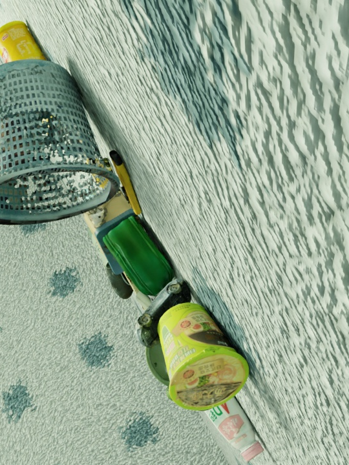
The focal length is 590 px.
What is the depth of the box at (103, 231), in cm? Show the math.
Edge pixels: (122, 192), (104, 264)
Physical size ≈ 13.8 cm
Size in pixels = √((122 − 104)² + (264 − 192)²) = 74 px
Depth = focal length × physical size / size in pixels = 590 × 13.8 / 74 = 110.0 cm
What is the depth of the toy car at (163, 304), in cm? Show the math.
Edge pixels: (187, 282), (138, 338)
Physical size ≈ 11.4 cm
Size in pixels = √((187 − 138)² + (338 − 282)²) = 74 px
Depth = focal length × physical size / size in pixels = 590 × 11.4 / 74 = 90.9 cm
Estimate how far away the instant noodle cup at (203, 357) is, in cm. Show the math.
Edge pixels: (196, 303), (196, 410)
Physical size ≈ 15.1 cm
Size in pixels = 410 − 303 = 107 px
Depth = focal length × physical size / size in pixels = 590 × 15.1 / 107 = 83.3 cm
